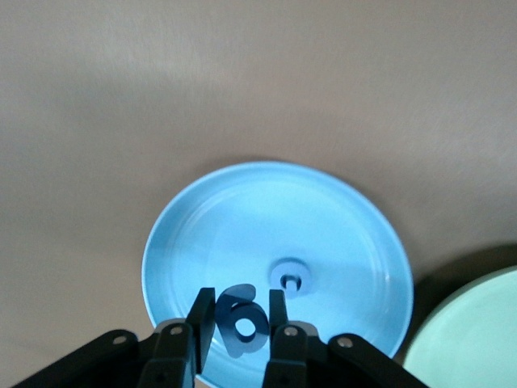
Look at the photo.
**Question:** How far left or right should I steer the arm to line up with the blue plate at (250, 218) in mm?
**Answer:** Approximately 3 mm right.

**Question:** How far above or below the gripper's pointing line does the blue plate at (250, 218) sit in the in-hand camera in mm?
**Answer:** Estimate: 43 mm up.

